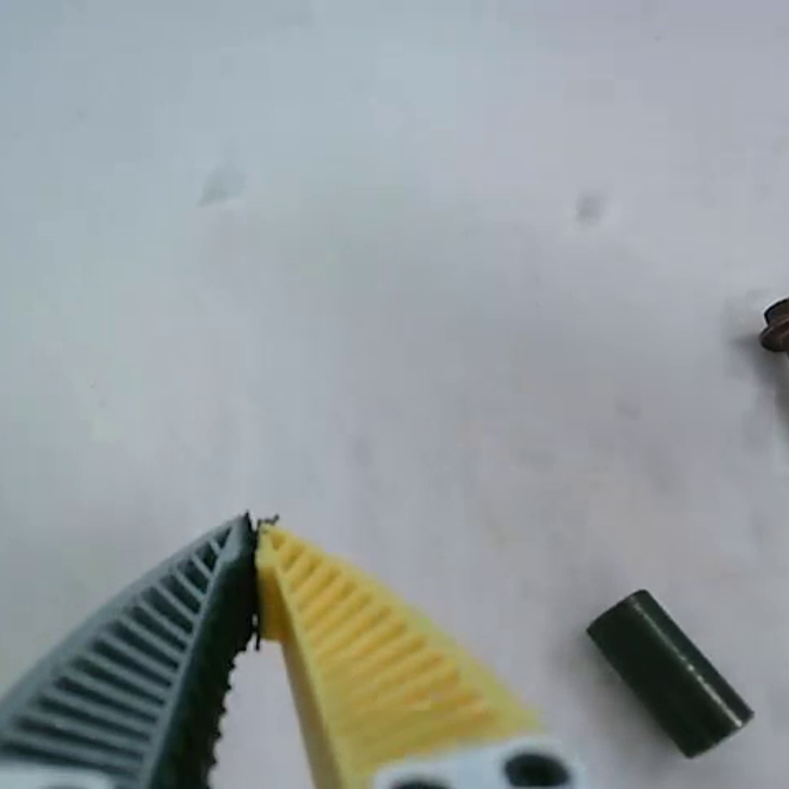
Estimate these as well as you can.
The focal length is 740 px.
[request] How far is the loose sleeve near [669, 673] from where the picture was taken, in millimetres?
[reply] The camera is 166 millimetres from the loose sleeve near [669, 673].
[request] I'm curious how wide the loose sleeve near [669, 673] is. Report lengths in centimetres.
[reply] Around 1.7 centimetres across.
